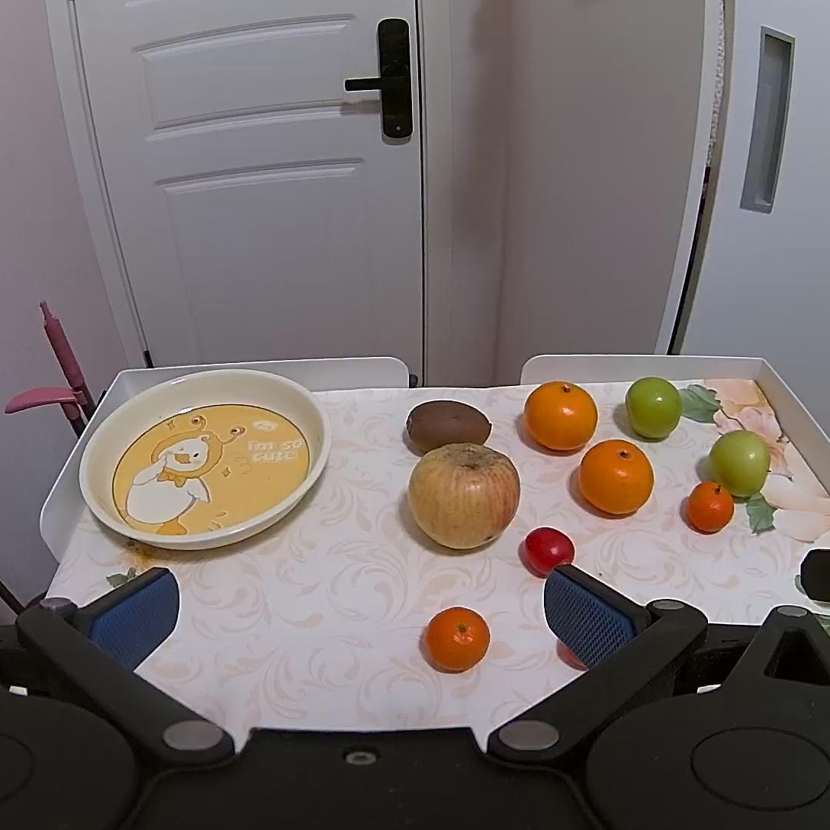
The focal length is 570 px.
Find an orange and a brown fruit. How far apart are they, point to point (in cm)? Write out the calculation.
Orange: pixel (617, 473), depth ≈ 37.2 cm
Brown fruit: pixel (443, 421), depth ≈ 43.4 cm
Difference in the image plane ≈ 12.3 cm
Depth difference = 43.4 - 37.2 = 6.2 cm
Straight-line distance = √(difference in the image plane² + depth difference²) = √(12.3² + 6.2²) = 13.8 cm
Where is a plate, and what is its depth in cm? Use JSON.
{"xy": [201, 459], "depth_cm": 45.0}
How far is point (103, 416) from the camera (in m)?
0.459
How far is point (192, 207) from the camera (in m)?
1.216
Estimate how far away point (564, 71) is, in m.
0.691
